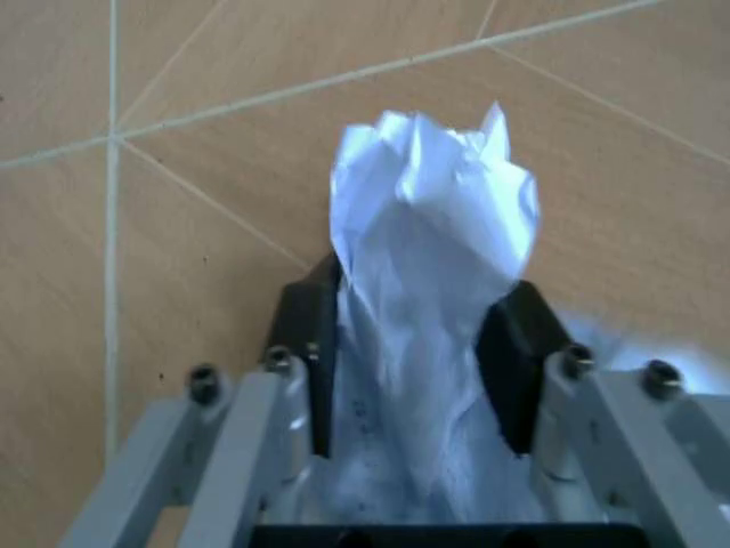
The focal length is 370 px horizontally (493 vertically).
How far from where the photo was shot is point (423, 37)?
0.231m

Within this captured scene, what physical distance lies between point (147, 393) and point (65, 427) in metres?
0.035

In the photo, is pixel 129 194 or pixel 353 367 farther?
pixel 129 194

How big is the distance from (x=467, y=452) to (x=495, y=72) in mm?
173

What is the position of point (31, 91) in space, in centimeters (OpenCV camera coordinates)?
(-18.8, -7.9, 20.6)

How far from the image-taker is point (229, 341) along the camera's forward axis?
16.0cm

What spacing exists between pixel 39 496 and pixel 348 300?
13.3 cm

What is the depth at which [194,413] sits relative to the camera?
0.283 ft

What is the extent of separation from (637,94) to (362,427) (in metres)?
0.226

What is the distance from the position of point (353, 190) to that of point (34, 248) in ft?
0.524

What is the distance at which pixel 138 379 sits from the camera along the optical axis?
15.4 cm

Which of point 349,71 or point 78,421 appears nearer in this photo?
point 78,421

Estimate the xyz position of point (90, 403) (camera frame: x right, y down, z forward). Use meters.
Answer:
(-0.113, 0.039, 0.151)

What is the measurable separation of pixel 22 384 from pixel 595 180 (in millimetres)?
282

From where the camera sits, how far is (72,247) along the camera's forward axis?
174 millimetres

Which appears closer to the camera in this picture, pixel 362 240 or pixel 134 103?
pixel 362 240

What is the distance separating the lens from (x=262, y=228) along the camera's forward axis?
7.07 inches

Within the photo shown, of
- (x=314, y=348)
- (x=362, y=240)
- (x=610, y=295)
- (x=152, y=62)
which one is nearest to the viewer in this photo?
(x=314, y=348)

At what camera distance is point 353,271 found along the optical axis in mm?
126

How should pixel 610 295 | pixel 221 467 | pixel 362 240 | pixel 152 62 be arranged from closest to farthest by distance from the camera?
pixel 221 467
pixel 362 240
pixel 610 295
pixel 152 62

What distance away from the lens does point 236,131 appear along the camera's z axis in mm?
200

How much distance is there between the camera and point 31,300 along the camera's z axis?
165 millimetres

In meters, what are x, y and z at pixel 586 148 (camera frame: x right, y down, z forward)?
(0.125, -0.053, 0.204)
